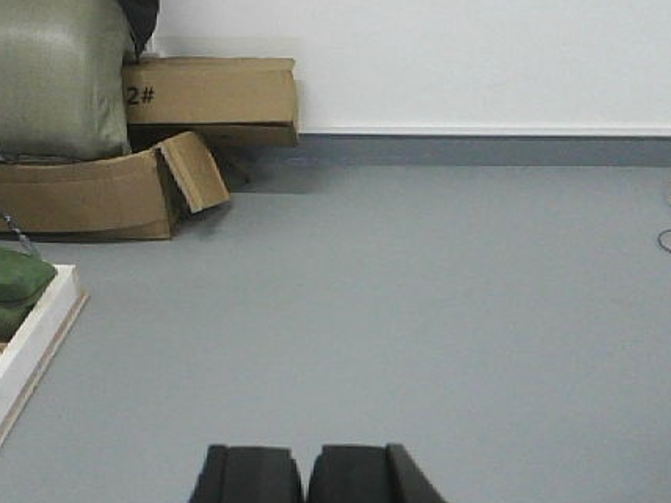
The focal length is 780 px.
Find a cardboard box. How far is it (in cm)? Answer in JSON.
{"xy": [237, 101], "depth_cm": 219.0}
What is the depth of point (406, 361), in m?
1.651
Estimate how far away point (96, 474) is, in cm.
138.1
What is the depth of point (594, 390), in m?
1.556
